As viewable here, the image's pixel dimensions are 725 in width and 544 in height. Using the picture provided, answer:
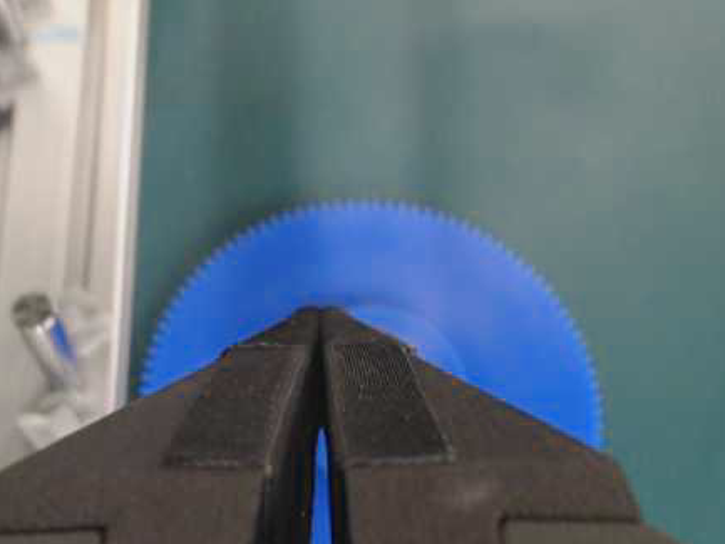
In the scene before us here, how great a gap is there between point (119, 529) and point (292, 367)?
0.046 metres

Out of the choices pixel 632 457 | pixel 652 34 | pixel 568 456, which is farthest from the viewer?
pixel 652 34

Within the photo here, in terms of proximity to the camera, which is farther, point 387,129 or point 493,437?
point 387,129

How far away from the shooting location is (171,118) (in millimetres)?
407

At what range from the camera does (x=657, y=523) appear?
0.355 m

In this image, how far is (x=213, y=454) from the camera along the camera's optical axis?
0.102 m

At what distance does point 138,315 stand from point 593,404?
16.0 centimetres

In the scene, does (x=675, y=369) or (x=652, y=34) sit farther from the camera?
(x=652, y=34)

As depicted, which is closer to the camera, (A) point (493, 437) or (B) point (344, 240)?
(A) point (493, 437)

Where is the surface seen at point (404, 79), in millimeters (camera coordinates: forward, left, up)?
(421, -17, 76)

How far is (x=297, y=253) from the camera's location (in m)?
0.376

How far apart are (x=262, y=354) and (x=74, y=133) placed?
10.14 inches

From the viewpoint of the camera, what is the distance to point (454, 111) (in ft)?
1.373

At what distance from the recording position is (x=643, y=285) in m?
0.394

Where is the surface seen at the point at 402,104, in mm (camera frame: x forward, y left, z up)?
(416, -16, 65)

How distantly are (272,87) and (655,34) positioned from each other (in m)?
0.162

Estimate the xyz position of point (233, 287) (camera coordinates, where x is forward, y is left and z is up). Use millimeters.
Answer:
(368, 45, -5)

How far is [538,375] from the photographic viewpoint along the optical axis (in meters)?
0.362

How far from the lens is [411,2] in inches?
17.29

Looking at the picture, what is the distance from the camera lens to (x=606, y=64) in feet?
1.429

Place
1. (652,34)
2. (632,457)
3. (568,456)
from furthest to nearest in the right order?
1. (652,34)
2. (632,457)
3. (568,456)

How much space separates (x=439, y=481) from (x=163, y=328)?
27.6cm

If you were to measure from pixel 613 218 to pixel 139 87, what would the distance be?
0.610ft
